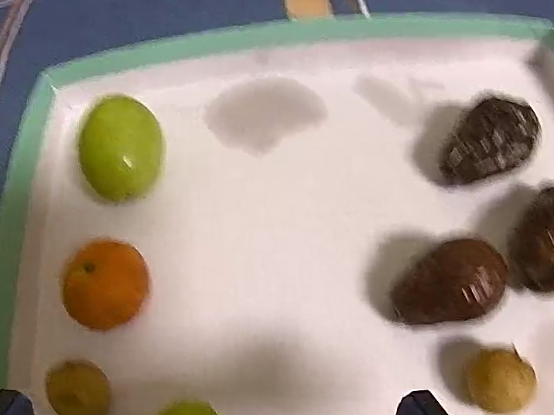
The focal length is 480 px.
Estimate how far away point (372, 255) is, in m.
0.186
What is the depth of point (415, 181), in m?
0.197
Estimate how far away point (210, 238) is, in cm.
20.2
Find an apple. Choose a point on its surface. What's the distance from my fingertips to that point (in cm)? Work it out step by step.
Where the fingertips would meet: at (215, 394), depth ≈ 12.9 cm
Apple: at (121, 146), depth ≈ 19.0 cm
Forward = object depth - fingertip depth = 19.0 - 12.9 = 6.1 cm
Right of the fingertips ≈ -3.8 cm
Down from the fingertips ≈ -8.5 cm
Distance = √(forward² + right² + down²) = √(6.1² + (-3.8)² + (-8.5)²) = 11.1 cm
